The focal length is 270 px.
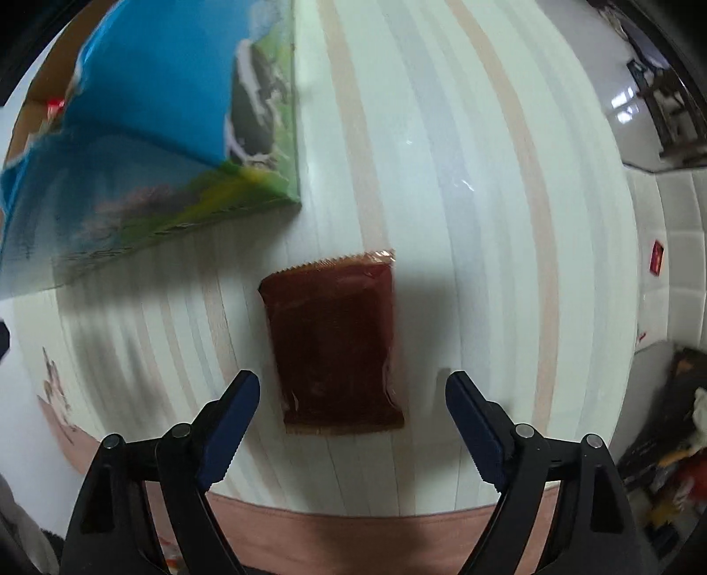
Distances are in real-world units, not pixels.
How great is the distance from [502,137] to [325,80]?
0.090 metres

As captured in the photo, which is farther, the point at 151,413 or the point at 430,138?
the point at 151,413

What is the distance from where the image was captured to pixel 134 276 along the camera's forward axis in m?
0.143

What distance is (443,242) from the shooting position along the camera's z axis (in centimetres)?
10.9

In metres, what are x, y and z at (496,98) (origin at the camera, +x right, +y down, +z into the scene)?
(0.069, -0.097, 0.092)

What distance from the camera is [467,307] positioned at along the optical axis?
112mm

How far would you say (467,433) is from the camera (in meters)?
0.084

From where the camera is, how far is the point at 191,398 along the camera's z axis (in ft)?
0.490

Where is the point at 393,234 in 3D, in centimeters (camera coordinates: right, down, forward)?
(1.7, -2.7, 11.3)

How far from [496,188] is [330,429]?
0.139 metres

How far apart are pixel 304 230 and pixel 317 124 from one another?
53 mm

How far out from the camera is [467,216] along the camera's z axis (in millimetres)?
106

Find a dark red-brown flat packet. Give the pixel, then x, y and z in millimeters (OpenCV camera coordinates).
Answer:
[336,341], at (-7, 19, 117)

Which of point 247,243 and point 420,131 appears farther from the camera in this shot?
point 247,243

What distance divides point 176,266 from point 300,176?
0.089 meters

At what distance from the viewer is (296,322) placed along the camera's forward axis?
118 millimetres

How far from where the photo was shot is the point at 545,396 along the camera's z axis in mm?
110

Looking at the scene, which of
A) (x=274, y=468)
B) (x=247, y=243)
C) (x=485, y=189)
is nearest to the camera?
(x=485, y=189)
